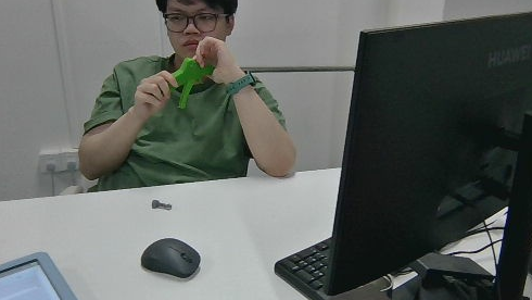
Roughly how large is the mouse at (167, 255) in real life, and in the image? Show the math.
Actual size ≈ 9.7 cm
Edge pixels: (145, 250), (199, 263)
Apparent size = sqrt((199 - 145)^2 + (263 - 250)^2) = 56 px
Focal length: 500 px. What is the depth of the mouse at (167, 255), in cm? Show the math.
Depth = focal length * actual size / apparent size = 500 * 9.7 / 56 = 86.6 cm
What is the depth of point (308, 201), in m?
1.10
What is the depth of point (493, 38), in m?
0.60
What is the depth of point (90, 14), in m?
2.09
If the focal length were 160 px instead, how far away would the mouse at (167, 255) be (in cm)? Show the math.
Depth = focal length * actual size / apparent size = 160 * 9.7 / 56 = 27.7 cm
